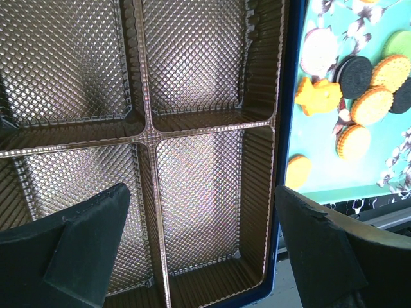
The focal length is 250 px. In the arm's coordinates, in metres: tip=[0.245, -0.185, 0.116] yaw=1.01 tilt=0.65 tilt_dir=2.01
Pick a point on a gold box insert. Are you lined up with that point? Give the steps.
Gold box insert: at (205, 186)
Going straight down, the gripper lands at: (168, 149)
Error right in the image ≈ 0.037 m
Error up in the image ≈ -0.043 m
Image right, in the arm's axes = (cos(yaw), sin(yaw)) = (cos(1.01), sin(1.01)) = (0.532, 0.847)
Image up, in the arm's axes = (-sin(yaw), cos(yaw)) = (-0.847, 0.532)
Move = error right * image right + error up * image up = 0.037 * (0.532, 0.847) + (-0.043) * (-0.847, 0.532) = (0.056, 0.008) m
New position = tip + move = (0.245, -0.185) + (0.056, 0.008) = (0.301, -0.177) m
Distance to move = sqrt(0.056^2 + 0.008^2) = 0.057 m
Lined up (within 0.02 m)? 0.057 >= 0.02, so no
